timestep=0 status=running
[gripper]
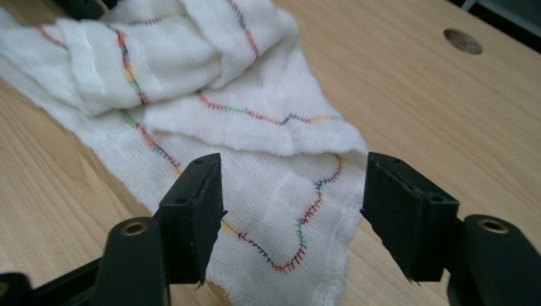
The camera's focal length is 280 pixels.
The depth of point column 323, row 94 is 20 centimeters.
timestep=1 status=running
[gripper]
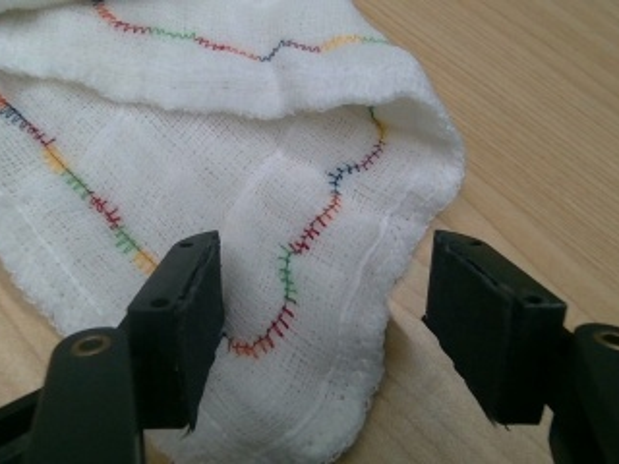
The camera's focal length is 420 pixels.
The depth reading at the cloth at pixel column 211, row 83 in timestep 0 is 18 centimeters.
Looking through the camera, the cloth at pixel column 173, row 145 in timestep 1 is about 11 centimeters away.
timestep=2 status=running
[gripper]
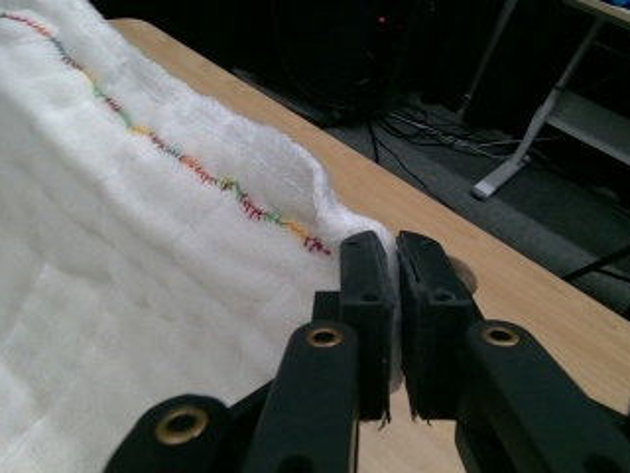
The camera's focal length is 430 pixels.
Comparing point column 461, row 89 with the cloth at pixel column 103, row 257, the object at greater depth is point column 461, row 89.
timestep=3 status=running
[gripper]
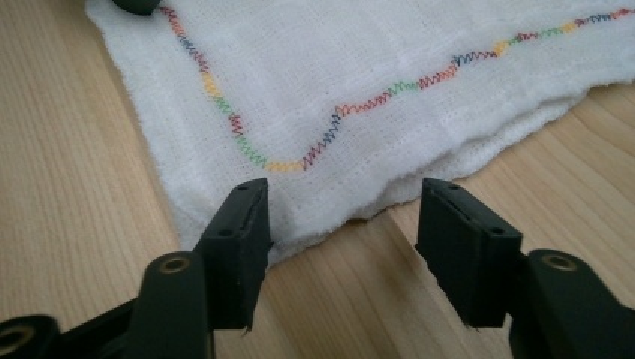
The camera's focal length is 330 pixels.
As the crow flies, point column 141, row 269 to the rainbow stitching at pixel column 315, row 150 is 7 centimeters.
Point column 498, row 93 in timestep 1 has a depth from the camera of 17 centimeters.
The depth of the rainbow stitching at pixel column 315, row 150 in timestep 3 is 12 centimeters.
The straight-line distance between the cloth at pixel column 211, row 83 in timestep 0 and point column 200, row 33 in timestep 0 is 3 centimeters.
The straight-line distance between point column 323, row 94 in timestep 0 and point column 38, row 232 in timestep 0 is 18 centimeters.
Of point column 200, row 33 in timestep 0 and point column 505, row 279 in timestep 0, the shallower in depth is point column 505, row 279 in timestep 0.
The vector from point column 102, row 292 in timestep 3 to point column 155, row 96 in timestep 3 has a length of 8 centimeters.
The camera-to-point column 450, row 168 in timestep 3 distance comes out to 12 centimeters.
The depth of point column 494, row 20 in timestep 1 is 19 centimeters.
